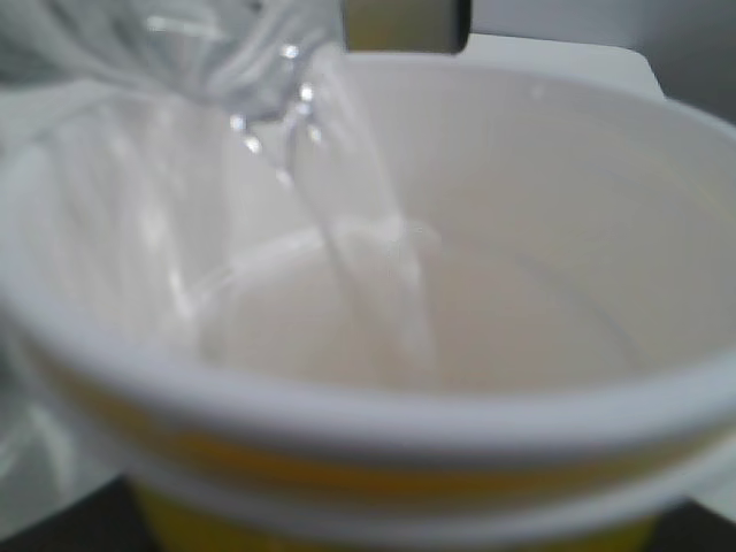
Operator: Let me know the depth of pixel (649, 52). [millimeters] Reply in plain English.
Robot: Around 506 mm.
Operator: Let me know the depth of pixel (714, 63). [millimeters] Reply in plain English.
Robot: Around 504 mm.
Operator: Let me know the depth of pixel (499, 27). [millimeters] Reply in plain English.
Robot: Around 536 mm.
Operator: Let me know the depth of pixel (723, 24). [millimeters] Reply in plain English.
Robot: Around 488 mm.
